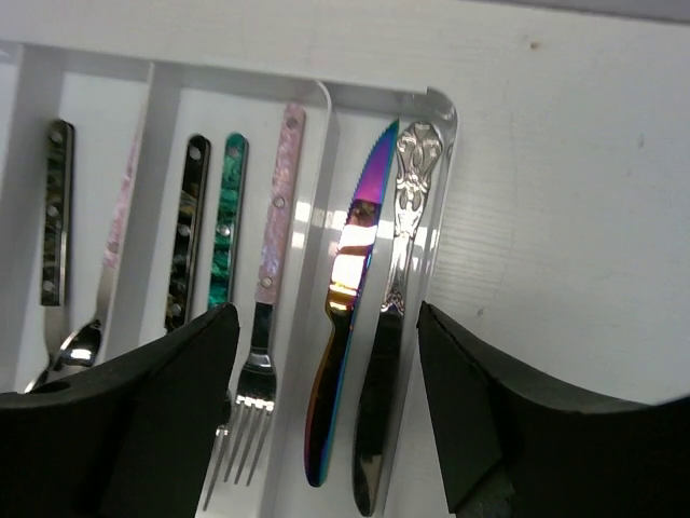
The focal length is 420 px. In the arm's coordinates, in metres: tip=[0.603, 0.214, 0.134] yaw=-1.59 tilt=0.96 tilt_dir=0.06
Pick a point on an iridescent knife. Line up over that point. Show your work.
Iridescent knife: pixel (350, 264)
Going straight down, the gripper lands at: (353, 305)
Offset right in the image ~ -0.001 m
Offset up in the image ~ 0.024 m
Image right, in the arm's axes = (cos(yaw), sin(yaw)) = (cos(-1.59), sin(-1.59)) = (-0.019, -1.000)
Image up, in the arm's axes = (-sin(yaw), cos(yaw)) = (1.000, -0.019)
Move = offset right * image right + offset up * image up = -0.001 * (-0.019, -1.000) + 0.024 * (1.000, -0.019) = (0.024, 0.001) m
New position = tip + move = (0.603, 0.214) + (0.024, 0.001) = (0.627, 0.215) m
Length of the move = sqrt(0.024**2 + 0.001**2) = 0.024 m
Lined up before moving (within 0.02 m)? 0.024 >= 0.02, so no
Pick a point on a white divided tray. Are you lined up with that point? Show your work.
White divided tray: pixel (97, 92)
Going straight down, the gripper lands at: (353, 305)
Offset right in the image ~ -0.162 m
Offset up in the image ~ 0.131 m
Image right, in the arm's axes = (cos(yaw), sin(yaw)) = (cos(-1.59), sin(-1.59)) = (-0.019, -1.000)
Image up, in the arm's axes = (-sin(yaw), cos(yaw)) = (1.000, -0.019)
Move = offset right * image right + offset up * image up = -0.162 * (-0.019, -1.000) + 0.131 * (1.000, -0.019) = (0.134, 0.160) m
New position = tip + move = (0.603, 0.214) + (0.134, 0.160) = (0.737, 0.374) m
Length of the move = sqrt(0.134**2 + 0.160**2) = 0.209 m
Lined up (within 0.02 m)? 0.209 >= 0.02, so no
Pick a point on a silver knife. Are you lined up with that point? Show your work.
Silver knife: pixel (417, 146)
Going straight down, the gripper lands at: (353, 305)
Offset right in the image ~ 0.036 m
Offset up in the image ~ 0.092 m
Image right, in the arm's axes = (cos(yaw), sin(yaw)) = (cos(-1.59), sin(-1.59)) = (-0.019, -1.000)
Image up, in the arm's axes = (-sin(yaw), cos(yaw)) = (1.000, -0.019)
Move = offset right * image right + offset up * image up = 0.036 * (-0.019, -1.000) + 0.092 * (1.000, -0.019) = (0.091, -0.038) m
New position = tip + move = (0.603, 0.214) + (0.091, -0.038) = (0.694, 0.176) m
Length of the move = sqrt(0.091**2 + (-0.038)**2) = 0.099 m
Lined up (within 0.02 m)? 0.099 >= 0.02, so no
